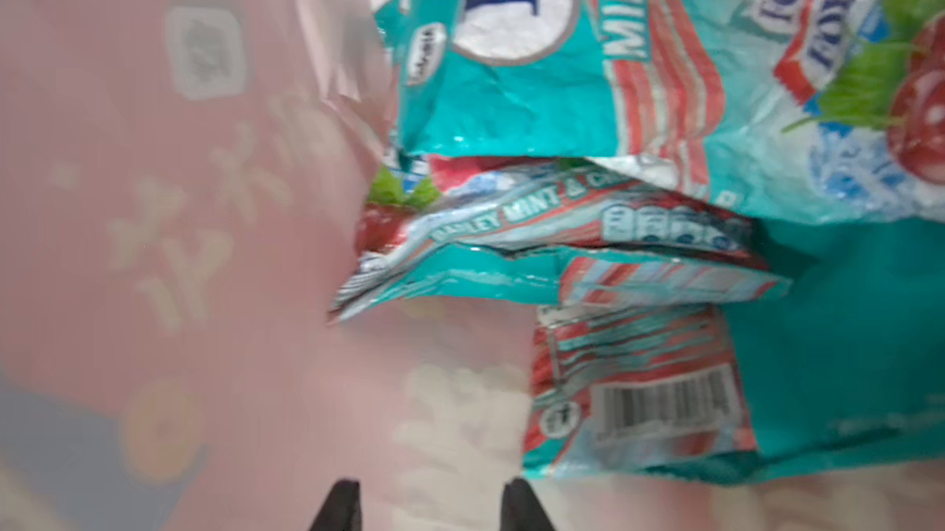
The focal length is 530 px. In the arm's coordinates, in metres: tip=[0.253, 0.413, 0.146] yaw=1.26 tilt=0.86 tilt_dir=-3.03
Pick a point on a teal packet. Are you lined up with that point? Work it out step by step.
Teal packet: at (941, 340)
Going straight down, the gripper lands at: (522, 455)
Offset right in the image: about 0.095 m
Offset up in the image: about 0.027 m
Image right, in the arm's axes = (cos(yaw), sin(yaw)) = (cos(1.26), sin(1.26)) = (0.306, 0.952)
Image up, in the arm's axes = (-sin(yaw), cos(yaw)) = (-0.952, 0.306)
Move = offset right * image right + offset up * image up = 0.095 * (0.306, 0.952) + 0.027 * (-0.952, 0.306) = (0.003, 0.099) m
Target = tip + move = (0.253, 0.413) + (0.003, 0.099) = (0.256, 0.512) m
Distance to move = sqrt(0.003^2 + 0.099^2) = 0.099 m
Lined up (within 0.02 m)? 0.099 >= 0.02, so no
